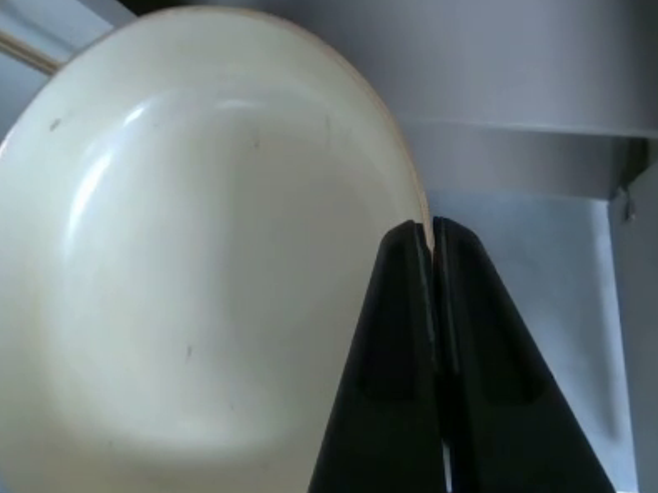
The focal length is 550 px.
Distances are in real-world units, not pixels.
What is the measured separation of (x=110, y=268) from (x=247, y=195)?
5.2 cm

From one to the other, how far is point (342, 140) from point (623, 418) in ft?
2.56

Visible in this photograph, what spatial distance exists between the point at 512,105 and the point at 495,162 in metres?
0.25

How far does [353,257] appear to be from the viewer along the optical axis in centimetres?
16.7

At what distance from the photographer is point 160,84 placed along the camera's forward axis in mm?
179

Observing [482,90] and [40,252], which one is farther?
[482,90]

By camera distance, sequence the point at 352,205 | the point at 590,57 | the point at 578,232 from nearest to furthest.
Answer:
the point at 352,205 < the point at 590,57 < the point at 578,232

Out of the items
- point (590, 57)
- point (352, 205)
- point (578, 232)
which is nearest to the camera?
point (352, 205)

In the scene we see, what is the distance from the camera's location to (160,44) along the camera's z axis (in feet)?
0.56

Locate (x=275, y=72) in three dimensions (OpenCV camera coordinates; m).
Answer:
(-0.015, -0.052, 0.168)

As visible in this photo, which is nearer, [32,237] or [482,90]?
[32,237]

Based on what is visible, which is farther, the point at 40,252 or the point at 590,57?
the point at 590,57

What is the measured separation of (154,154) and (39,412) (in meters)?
0.09

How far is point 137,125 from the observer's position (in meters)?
0.18

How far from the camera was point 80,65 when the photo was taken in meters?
0.17

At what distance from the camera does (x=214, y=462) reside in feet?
0.58

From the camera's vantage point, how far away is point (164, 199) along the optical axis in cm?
18.5

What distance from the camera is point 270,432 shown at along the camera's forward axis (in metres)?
0.18

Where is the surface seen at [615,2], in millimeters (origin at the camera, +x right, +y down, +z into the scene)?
(229, -195, 413)

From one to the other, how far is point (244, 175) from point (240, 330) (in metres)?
0.05

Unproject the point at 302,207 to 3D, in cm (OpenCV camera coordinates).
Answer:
(-0.7, -1.2, 17.3)

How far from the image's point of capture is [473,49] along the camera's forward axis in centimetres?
45.0

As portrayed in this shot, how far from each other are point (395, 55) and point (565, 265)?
18.19 inches
